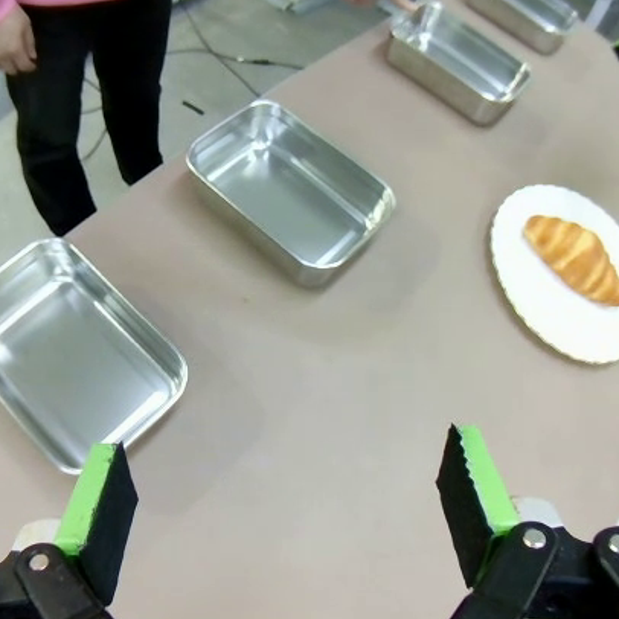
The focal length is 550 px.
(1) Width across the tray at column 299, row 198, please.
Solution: Roughly 18.3cm
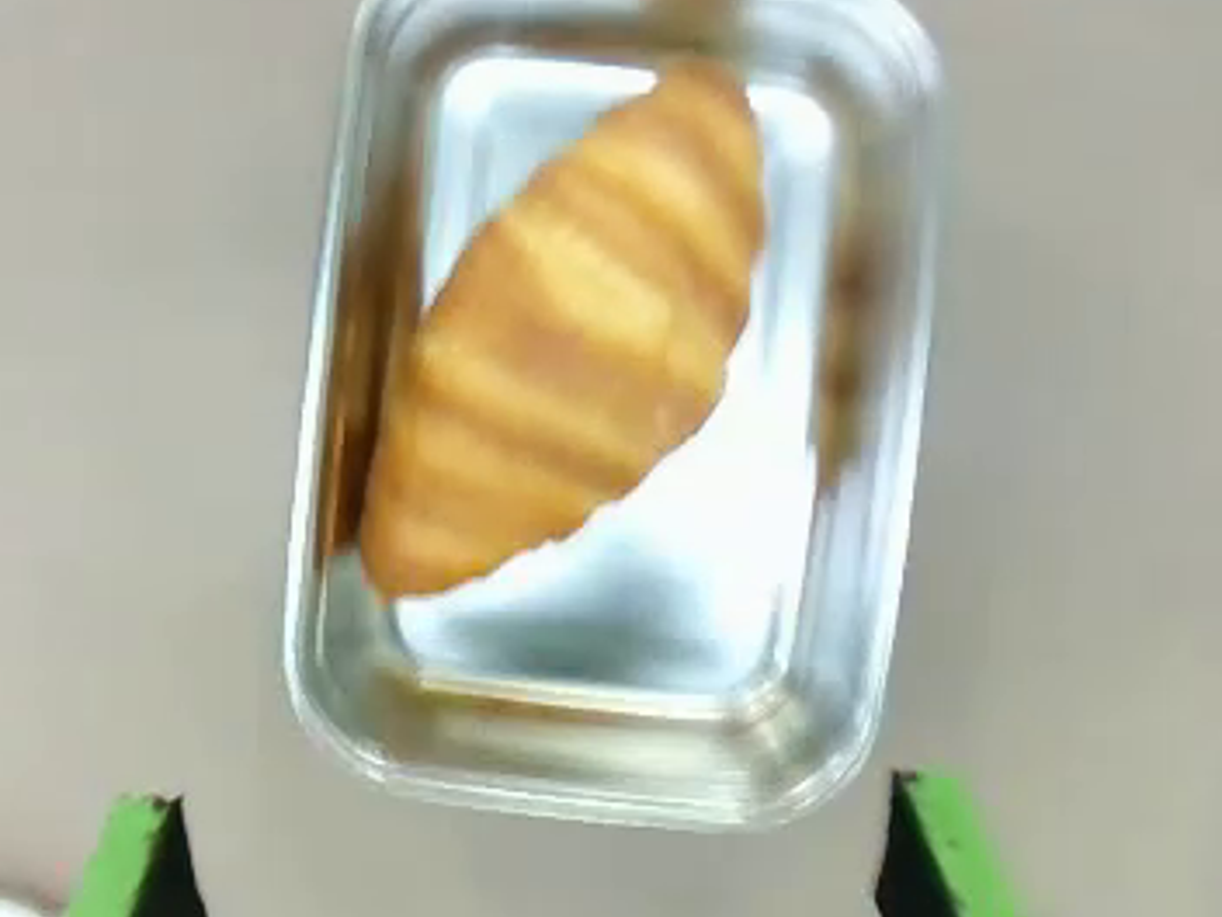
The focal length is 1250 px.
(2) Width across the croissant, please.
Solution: Roughly 6.3cm
